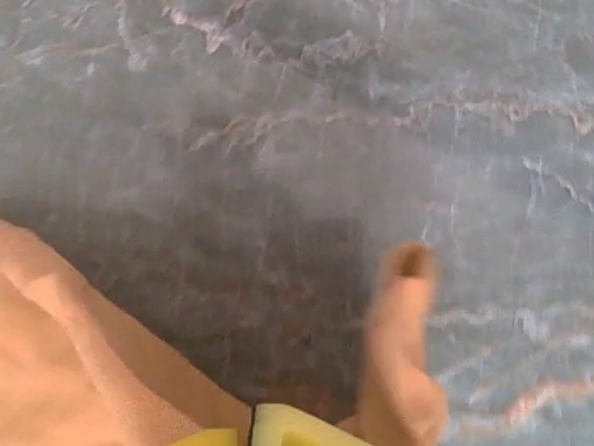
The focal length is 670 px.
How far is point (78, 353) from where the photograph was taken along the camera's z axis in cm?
19.9

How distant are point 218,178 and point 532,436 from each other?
0.457 ft

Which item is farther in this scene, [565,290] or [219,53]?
[565,290]

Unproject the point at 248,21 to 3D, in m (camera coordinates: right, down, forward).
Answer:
(-0.016, -0.064, 0.210)

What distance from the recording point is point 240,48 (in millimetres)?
211

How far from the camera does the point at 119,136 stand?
0.684ft

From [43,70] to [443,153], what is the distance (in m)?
0.13

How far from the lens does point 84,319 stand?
0.20 metres

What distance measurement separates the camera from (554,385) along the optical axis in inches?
9.34

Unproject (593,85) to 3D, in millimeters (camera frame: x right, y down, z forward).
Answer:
(97, -46, 227)

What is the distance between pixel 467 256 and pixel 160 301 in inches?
4.04

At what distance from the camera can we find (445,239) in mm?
226

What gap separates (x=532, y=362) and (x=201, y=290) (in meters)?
0.12

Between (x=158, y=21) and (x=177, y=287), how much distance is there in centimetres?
8.6

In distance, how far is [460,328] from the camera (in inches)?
9.08

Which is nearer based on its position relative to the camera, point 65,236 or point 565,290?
point 65,236

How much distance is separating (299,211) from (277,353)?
0.157ft

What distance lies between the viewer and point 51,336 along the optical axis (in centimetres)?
20.8

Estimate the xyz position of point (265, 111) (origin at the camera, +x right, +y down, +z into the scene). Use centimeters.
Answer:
(-1.0, -3.6, 21.4)

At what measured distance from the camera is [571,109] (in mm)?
227
